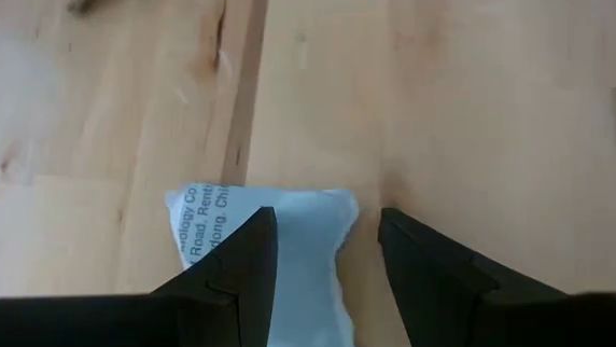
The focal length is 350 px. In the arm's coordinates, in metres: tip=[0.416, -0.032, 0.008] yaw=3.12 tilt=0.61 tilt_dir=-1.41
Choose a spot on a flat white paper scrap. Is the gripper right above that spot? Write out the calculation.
Flat white paper scrap: pixel (301, 248)
Where the gripper would land: (333, 224)
Error right in the image ≈ -0.011 m
Error up in the image ≈ -0.007 m
Image right, in the arm's axes = (cos(yaw), sin(yaw)) = (cos(3.12), sin(3.12)) = (-1.000, 0.022)
Image up, in the arm's axes = (-sin(yaw), cos(yaw)) = (-0.022, -1.000)
Move = error right × image right + error up × image up = -0.011 × (-1.000, 0.022) + (-0.007) × (-0.022, -1.000) = (0.011, 0.007) m
Goal = tip + move = (0.416, -0.032) + (0.011, 0.007) = (0.427, -0.025) m
Length of the move = √(0.011² + 0.007²) = 0.013 m
Lined up (within 0.02 m)? 0.013 < 0.02, so yes
